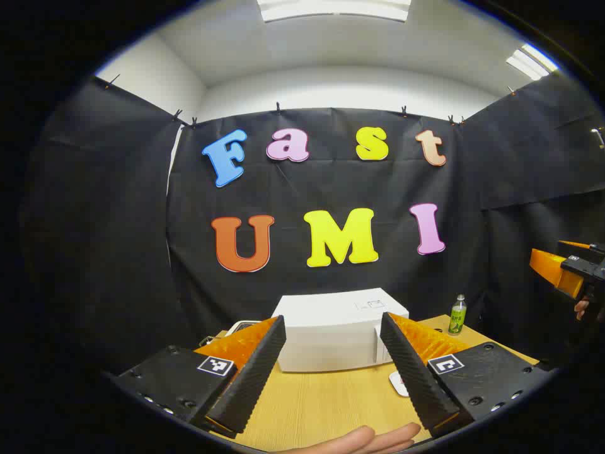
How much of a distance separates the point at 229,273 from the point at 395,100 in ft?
4.976

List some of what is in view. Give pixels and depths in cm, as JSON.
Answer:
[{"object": "shut microwave", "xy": [337, 331], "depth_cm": 45.4}]

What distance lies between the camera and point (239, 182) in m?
0.961

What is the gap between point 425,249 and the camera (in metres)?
0.857

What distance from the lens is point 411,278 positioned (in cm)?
85.1

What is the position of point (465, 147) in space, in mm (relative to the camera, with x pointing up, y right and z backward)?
(589, 997, -867)

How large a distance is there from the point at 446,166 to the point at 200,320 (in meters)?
1.655

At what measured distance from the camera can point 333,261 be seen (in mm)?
909

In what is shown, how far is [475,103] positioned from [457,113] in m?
0.406

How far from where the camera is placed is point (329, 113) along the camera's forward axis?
0.991 meters

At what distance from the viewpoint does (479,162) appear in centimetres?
80.1

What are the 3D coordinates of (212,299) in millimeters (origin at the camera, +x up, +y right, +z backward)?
(-391, -454, -865)

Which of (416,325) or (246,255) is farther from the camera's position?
(246,255)

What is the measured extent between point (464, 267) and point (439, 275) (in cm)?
17.9

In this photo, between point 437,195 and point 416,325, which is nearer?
point 416,325

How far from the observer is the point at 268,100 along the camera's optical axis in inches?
41.46

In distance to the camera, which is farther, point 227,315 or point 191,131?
point 191,131

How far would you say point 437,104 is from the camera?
0.933 meters
